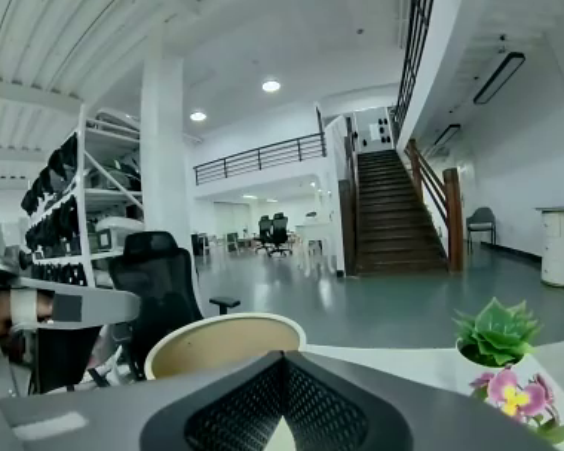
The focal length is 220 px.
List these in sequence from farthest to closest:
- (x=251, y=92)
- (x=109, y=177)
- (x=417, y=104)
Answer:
(x=251, y=92) → (x=417, y=104) → (x=109, y=177)

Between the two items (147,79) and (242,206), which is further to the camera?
(242,206)

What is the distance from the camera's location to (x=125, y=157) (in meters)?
1.562

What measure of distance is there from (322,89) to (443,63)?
12.660ft

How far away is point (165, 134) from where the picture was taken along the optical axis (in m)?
1.468

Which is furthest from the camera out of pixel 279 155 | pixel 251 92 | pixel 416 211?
pixel 279 155

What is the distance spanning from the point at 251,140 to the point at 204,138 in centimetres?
157.3

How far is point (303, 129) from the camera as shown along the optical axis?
19.303 ft

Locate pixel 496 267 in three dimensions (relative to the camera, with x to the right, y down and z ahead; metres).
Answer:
(2.575, 0.464, 2.034)

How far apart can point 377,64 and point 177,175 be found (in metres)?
5.262

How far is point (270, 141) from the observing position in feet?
20.084

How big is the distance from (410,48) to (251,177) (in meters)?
4.624

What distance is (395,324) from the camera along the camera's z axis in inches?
57.82

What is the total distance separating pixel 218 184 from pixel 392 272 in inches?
203.96

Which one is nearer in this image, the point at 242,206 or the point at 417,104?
the point at 417,104

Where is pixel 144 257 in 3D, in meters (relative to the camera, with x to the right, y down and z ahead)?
(-0.839, 0.185, 1.243)

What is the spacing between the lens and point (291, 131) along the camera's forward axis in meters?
5.955

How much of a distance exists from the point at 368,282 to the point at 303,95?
5061 millimetres

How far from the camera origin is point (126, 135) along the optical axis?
1.471m

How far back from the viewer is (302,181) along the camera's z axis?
580.6 cm

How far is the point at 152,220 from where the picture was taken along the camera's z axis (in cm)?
142.8

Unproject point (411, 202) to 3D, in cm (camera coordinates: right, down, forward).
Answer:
(218.6, -41.4, 347.0)

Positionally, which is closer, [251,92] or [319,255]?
[319,255]
